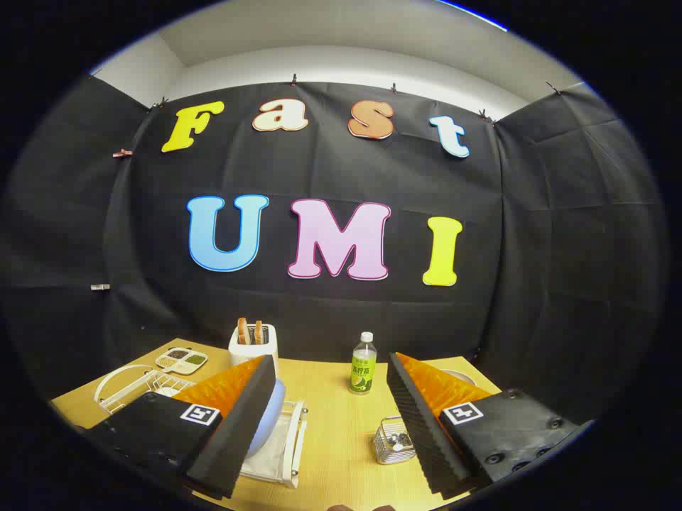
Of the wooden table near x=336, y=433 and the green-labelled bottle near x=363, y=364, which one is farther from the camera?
the green-labelled bottle

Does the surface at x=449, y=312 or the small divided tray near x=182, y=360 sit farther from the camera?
the surface at x=449, y=312

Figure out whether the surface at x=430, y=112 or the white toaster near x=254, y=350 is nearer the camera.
the white toaster near x=254, y=350

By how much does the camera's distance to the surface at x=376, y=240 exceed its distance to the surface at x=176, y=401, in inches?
27.7 inches

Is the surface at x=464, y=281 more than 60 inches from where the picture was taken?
no

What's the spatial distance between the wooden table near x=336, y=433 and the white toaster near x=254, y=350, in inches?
11.0 inches

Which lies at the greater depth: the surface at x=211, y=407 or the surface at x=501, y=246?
the surface at x=501, y=246

